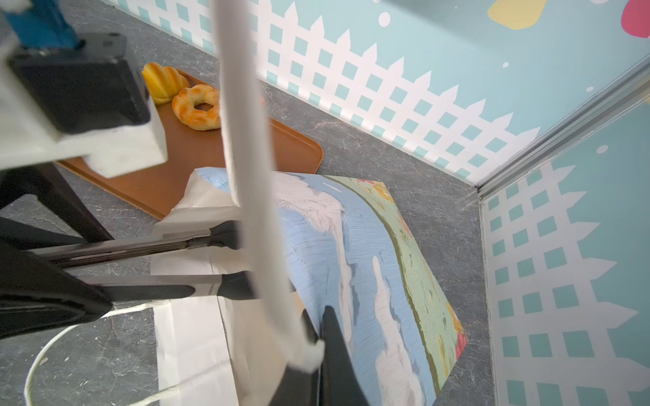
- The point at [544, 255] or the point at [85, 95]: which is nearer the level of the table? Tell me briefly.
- Of the point at [544, 255] and the point at [85, 95], the point at [544, 255] is lower.
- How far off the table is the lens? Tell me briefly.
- The lens's height over the table is 347 mm.
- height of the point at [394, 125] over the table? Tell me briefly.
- The point at [394, 125] is 22 mm above the table.
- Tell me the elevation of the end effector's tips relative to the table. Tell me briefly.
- The fingertips are 243 mm off the table.
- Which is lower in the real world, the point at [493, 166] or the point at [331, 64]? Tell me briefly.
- Of the point at [493, 166] and the point at [331, 64], the point at [493, 166] is lower.
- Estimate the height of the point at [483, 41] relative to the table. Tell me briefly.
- The point at [483, 41] is 227 mm above the table.
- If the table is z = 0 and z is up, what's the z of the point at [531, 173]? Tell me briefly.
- Measured up from the table, the point at [531, 173] is at 87 mm.
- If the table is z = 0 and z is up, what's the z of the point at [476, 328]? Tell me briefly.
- Measured up from the table, the point at [476, 328] is at 0 mm.
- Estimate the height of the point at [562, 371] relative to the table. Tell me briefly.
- Measured up from the table, the point at [562, 371] is at 60 mm.
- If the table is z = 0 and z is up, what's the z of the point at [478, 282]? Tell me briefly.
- The point at [478, 282] is 0 mm above the table.
